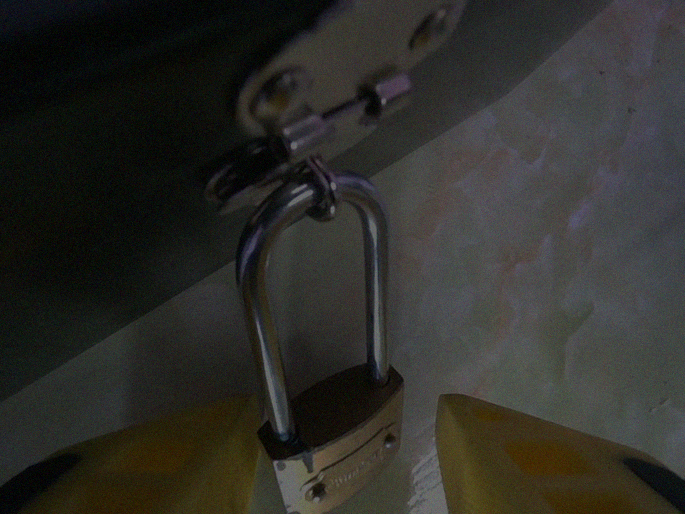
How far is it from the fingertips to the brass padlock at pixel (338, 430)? 2 centimeters.
